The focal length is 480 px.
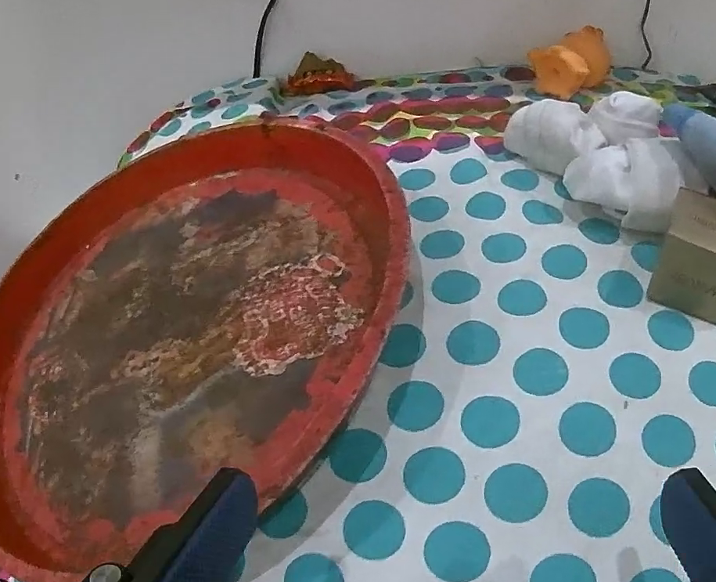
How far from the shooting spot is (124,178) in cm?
36.2

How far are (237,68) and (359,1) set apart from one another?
0.145 metres

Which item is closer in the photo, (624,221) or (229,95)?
(624,221)

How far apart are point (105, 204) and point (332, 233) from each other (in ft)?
0.712

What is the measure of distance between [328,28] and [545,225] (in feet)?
0.999

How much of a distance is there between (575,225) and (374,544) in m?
0.199

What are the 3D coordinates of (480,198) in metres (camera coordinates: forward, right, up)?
(0.283, 0.073, 0.057)

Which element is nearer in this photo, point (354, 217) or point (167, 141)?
point (354, 217)

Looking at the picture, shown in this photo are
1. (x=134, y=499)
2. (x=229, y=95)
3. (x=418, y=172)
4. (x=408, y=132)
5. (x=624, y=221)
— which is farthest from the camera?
(x=229, y=95)

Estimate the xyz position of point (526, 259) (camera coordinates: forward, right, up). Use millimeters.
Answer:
(243, 88, 17)

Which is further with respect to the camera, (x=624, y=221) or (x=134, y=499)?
(x=624, y=221)

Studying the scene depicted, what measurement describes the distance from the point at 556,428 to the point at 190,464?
16.5cm

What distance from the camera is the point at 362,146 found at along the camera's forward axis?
280 mm

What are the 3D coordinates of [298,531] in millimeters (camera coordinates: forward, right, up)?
(176, -27, -94)

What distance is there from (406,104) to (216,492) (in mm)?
362

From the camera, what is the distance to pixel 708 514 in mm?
69

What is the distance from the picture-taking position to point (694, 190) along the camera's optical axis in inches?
7.51

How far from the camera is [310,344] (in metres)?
0.237

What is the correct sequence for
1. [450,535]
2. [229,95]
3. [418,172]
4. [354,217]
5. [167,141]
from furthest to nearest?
[229,95]
[167,141]
[418,172]
[354,217]
[450,535]

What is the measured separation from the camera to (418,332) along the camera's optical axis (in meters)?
0.227

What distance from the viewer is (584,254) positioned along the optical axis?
23.6 centimetres

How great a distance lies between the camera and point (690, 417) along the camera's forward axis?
0.163m

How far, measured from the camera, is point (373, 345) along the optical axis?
0.589 feet
